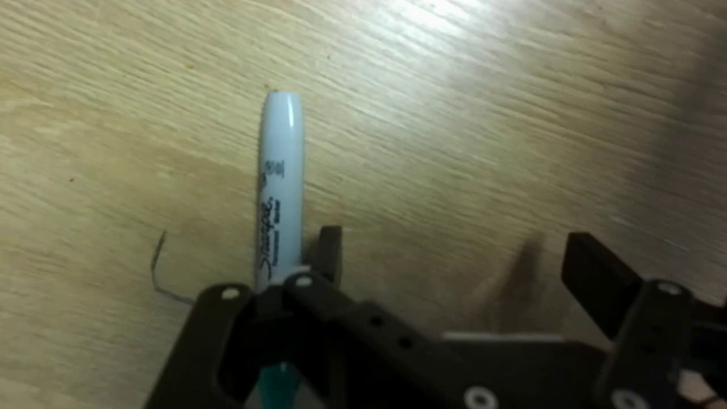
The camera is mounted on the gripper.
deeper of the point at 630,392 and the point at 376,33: the point at 376,33
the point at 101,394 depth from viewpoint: 189 mm
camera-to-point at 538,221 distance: 183 mm
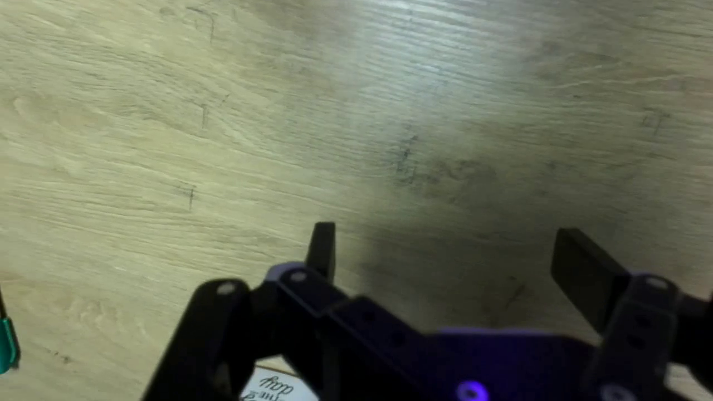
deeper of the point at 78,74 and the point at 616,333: the point at 78,74
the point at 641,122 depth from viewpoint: 236 mm
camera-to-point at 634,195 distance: 246 mm
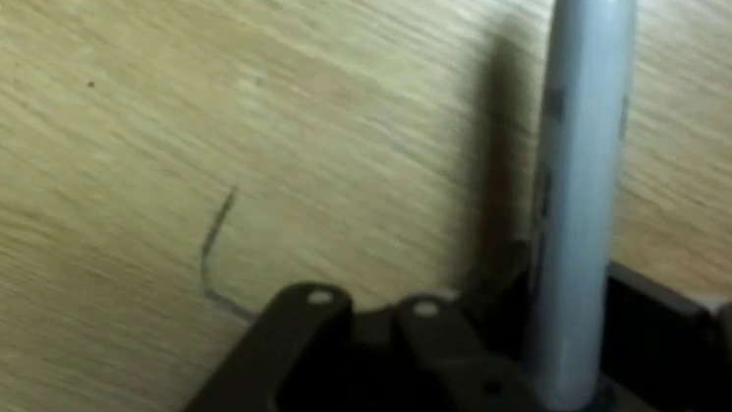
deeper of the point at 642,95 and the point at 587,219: the point at 642,95
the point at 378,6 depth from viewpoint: 164 mm
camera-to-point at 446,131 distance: 167 mm
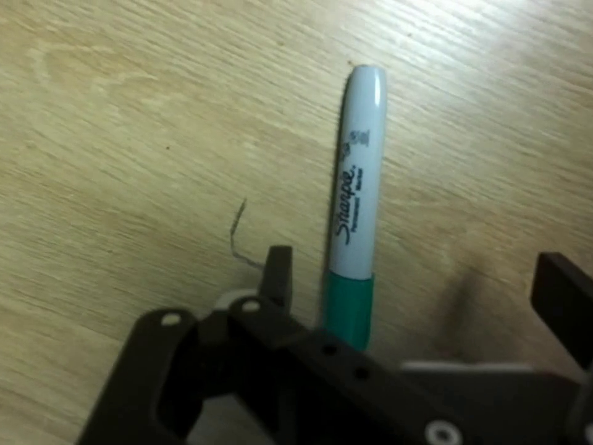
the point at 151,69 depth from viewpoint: 196 mm
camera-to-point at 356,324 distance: 200 mm
